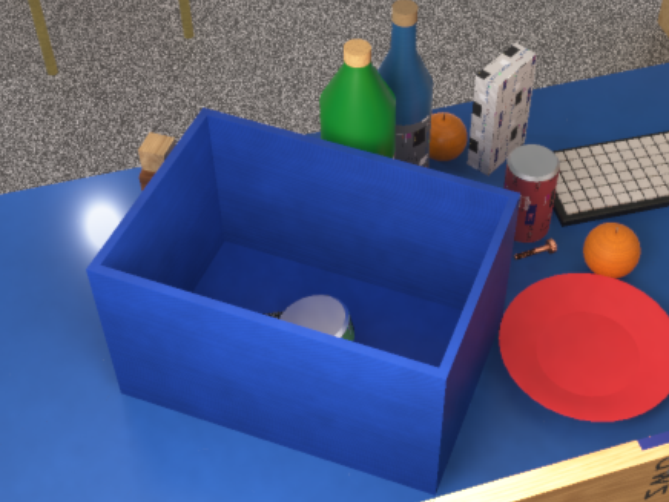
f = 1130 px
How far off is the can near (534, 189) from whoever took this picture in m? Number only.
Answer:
1.38
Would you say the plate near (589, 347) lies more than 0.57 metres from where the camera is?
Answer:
yes
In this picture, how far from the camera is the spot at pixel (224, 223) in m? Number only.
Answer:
1.44
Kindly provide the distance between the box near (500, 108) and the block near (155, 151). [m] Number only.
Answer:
0.45
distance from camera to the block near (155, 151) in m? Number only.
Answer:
1.30
